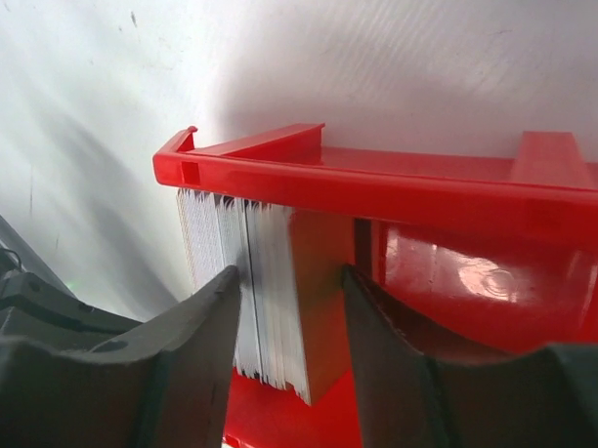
(1) Estimate the distance that separates the surface at <108, 326> and the surface at <181, 242>. In m, please. Round it. Number only.
Solution: 0.07
(2) Please report the distance between the lens and the surface at <335, 72>. In m, please. Round it. Number only.
Solution: 0.16
(3) For this image, determine the depth of the surface at <108, 326>. In m, please. Round it. Number only.
Solution: 0.25
(4) Quick one: depth of the surface at <14, 8>? In m, please. Round it. Number only.
Solution: 0.26
(5) Compute the depth difference, the surface at <99, 60> minus the surface at <549, 292>. In m, please. Round it. Number only.
Solution: 0.09
